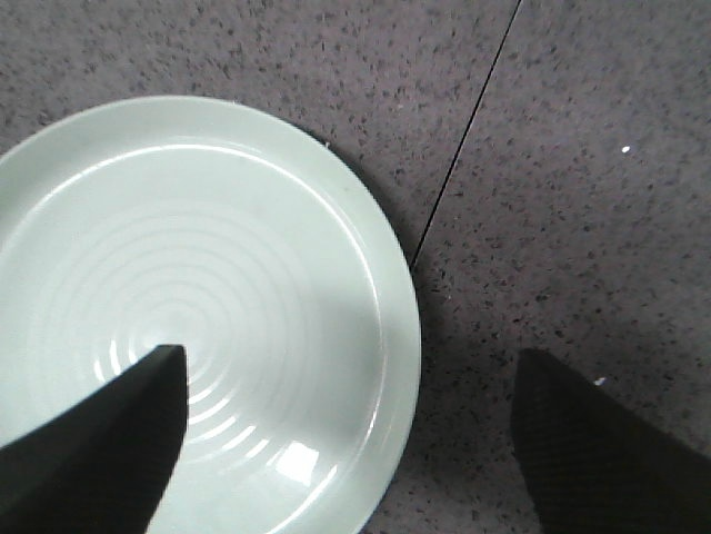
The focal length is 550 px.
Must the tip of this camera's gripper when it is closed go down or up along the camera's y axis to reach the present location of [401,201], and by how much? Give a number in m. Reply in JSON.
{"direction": "up", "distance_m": 0.050}

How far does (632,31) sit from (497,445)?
0.185 metres

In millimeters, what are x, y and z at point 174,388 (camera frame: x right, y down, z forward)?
(-32, 25, 100)

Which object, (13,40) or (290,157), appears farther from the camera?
(13,40)

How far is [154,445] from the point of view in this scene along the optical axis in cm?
9.1

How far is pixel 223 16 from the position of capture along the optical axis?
24.6 cm

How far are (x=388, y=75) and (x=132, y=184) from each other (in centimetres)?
11.7

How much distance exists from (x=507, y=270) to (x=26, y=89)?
22.1cm

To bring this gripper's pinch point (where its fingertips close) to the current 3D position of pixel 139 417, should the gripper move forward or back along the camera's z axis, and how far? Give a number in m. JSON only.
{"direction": "back", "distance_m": 0.035}

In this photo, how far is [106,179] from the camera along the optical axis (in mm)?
228

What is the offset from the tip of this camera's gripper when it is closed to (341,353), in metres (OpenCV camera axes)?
(-0.005, 0.010, 0.094)

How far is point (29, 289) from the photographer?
22.1 cm

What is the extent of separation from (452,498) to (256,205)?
137 millimetres

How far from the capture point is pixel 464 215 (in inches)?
8.92

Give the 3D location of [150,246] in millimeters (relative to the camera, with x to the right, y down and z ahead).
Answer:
(-83, -1, 224)

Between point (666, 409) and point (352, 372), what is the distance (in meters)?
0.119

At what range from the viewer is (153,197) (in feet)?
0.745

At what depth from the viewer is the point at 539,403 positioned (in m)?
0.098

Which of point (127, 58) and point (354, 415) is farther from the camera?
point (127, 58)

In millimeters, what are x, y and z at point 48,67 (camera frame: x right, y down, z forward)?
(-135, -80, 244)

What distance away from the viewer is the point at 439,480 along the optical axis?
0.208m

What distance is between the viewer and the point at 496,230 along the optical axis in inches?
8.86

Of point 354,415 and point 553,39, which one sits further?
point 553,39

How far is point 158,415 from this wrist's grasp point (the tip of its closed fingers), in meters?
0.043

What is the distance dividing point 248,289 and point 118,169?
7.4 cm
